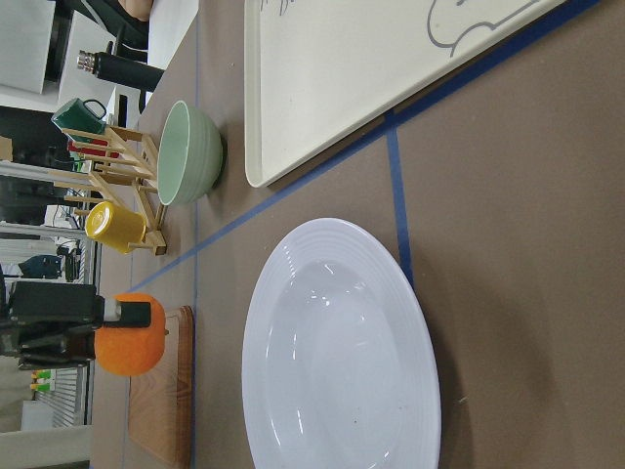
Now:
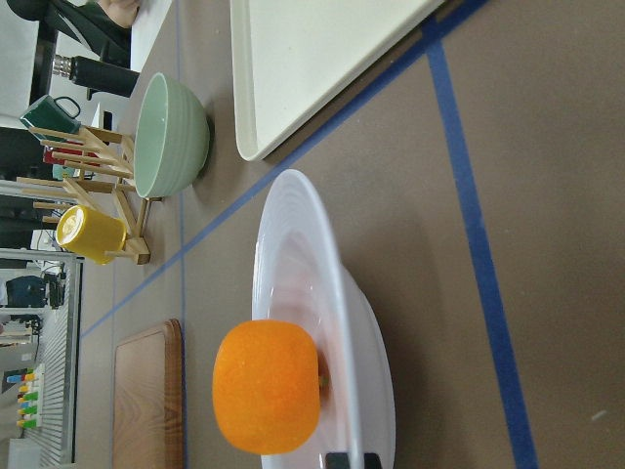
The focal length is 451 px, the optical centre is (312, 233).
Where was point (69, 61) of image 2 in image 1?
[93, 56]
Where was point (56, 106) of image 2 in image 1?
[84, 108]
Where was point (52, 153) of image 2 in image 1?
[77, 150]
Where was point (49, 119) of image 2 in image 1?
[78, 121]
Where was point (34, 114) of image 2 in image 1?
[66, 116]
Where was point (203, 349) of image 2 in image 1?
[212, 333]
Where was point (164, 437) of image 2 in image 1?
[177, 403]
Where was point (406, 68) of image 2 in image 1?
[372, 142]
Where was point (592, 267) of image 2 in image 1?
[467, 305]
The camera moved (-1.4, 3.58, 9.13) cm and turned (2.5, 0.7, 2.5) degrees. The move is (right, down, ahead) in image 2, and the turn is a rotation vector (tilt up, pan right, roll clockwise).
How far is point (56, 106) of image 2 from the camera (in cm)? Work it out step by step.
Match in image 1: (84, 108)
Lens distortion: small
Corrected for the turn = (84, 108) rotated by (-2.5, -0.7, -2.5) degrees = (75, 138)
Shift in y = 138 − 106 = 32 px
Pixels from centre = 138 − 233 = -95 px
Depth = (focal length × move down − pixels from centre × move ahead) / shift = (451 × 3.58 − (-95) × 9.13) / 32 = (1614.58 − (-867.35)) / 32 = 2481.93 / 32 = 77.6 cm
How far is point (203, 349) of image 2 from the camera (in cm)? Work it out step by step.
Match in image 1: (212, 333)
Lens distortion: small
Corrected for the turn = (212, 333) rotated by (-2.5, -0.7, -2.5) degrees = (210, 359)
Shift in y = 359 − 349 = 10 px
Pixels from centre = 359 − 233 = 126 px
Depth = (focal length × move down − pixels from centre × move ahead) / shift = (451 × 3.58 − 126 × 9.13) / 10 = (1614.58 − 1150.38) / 10 = 464.2 / 10 = 46.4 cm
